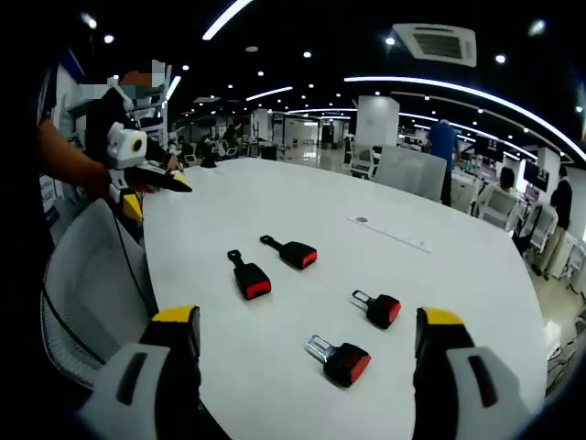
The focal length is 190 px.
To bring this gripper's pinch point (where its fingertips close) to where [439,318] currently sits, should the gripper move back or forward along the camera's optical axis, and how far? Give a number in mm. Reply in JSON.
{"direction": "back", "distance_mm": 48}

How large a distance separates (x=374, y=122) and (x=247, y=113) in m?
3.418

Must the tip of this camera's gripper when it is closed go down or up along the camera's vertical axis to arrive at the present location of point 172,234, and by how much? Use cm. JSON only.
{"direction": "up", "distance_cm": 4.0}

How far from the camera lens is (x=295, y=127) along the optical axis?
15.046 feet

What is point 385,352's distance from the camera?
0.196m

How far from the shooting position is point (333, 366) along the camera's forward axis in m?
0.169

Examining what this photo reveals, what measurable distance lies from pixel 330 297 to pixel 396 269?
156 mm

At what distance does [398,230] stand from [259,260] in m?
0.368

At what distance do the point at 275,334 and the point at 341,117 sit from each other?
5335 mm

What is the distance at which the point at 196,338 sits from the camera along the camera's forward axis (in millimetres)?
81

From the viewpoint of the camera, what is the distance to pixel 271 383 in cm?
16.4

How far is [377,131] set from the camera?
3.360 meters

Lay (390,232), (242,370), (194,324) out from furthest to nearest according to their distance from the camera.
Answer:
(390,232), (242,370), (194,324)

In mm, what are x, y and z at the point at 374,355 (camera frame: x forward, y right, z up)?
(194, 95, -166)

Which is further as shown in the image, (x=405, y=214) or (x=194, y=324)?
(x=405, y=214)

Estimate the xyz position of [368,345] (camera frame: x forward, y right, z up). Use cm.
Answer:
(20.9, 9.1, -15.7)

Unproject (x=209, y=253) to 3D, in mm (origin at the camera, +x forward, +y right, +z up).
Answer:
(363, -184, -57)

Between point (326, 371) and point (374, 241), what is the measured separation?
1.041 ft

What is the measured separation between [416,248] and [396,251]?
6.2 centimetres

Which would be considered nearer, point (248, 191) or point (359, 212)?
point (359, 212)

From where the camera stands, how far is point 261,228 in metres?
0.457

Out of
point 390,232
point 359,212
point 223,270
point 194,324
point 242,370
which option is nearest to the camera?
point 194,324

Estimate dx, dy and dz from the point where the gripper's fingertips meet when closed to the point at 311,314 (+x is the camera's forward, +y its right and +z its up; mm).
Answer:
(130, 14, -65)

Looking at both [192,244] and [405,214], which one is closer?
[192,244]

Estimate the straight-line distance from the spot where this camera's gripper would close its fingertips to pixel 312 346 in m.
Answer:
0.126

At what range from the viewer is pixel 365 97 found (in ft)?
10.701

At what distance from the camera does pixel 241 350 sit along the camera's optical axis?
199 mm
